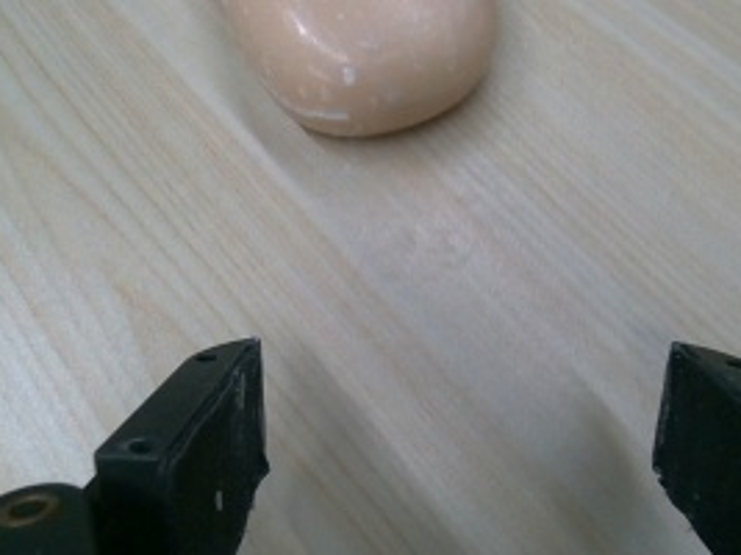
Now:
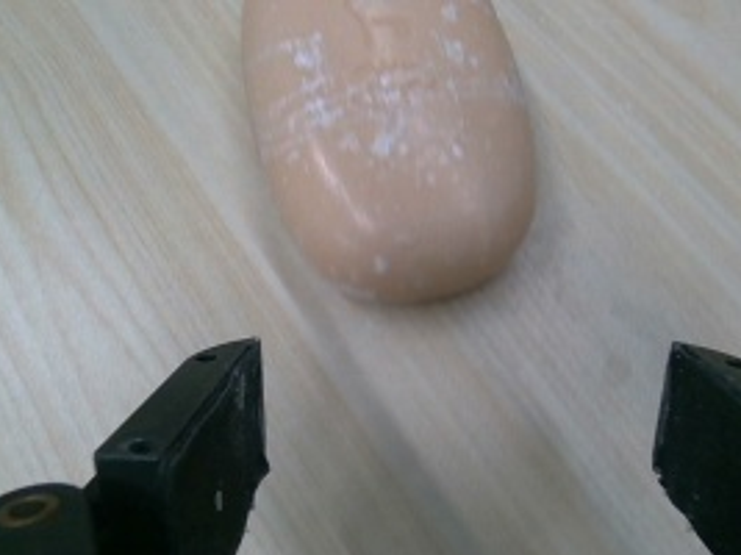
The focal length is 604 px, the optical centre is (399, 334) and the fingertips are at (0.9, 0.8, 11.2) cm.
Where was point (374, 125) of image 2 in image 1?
out of view
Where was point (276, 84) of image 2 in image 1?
out of view
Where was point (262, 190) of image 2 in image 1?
[229, 55]
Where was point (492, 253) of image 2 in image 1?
[460, 58]
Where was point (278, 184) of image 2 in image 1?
[240, 19]
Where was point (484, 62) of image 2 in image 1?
out of view
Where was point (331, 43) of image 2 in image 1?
out of view
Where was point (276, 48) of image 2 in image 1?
out of view
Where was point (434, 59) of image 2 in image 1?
out of view
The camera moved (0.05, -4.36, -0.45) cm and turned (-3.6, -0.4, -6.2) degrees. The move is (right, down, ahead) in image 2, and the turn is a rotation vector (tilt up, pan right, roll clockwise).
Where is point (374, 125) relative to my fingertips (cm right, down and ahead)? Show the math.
Same point in image 1: out of view, so can't triangulate
Depth by eye ~ 11.4 cm
Right of the camera = (x - centre x) * depth / focal length = (374 - 399) * 11.4 / 604 = -0.5 cm
Down from the camera = (y - centre y) * depth / focal length = (125 - 334) * 11.4 / 604 = -3.9 cm
From the fingertips = (right, down, depth) - fingertips = (-0.5, -3.9, 11.4) - (0.9, 0.8, 11.2) = (-1.4, -4.7, 0.2) cm
If I closed now, would that point be between the fingertips? no
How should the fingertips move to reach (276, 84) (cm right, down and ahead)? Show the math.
Same point in image 1: out of view, so can't triangulate
Depth by eye ~ 11.9 cm
Right of the camera = (x - centre x) * depth / focal length = (276 - 399) * 11.9 / 604 = -2.4 cm
Down from the camera = (y - centre y) * depth / focal length = (84 - 334) * 11.9 / 604 = -4.9 cm
From the fingertips = (right, down, depth) - fingertips = (-2.4, -4.9, 11.9) - (0.9, 0.8, 11.2) = (-3.3, -5.7, 0.7) cm
If I closed now, would that point be between the fingertips? no
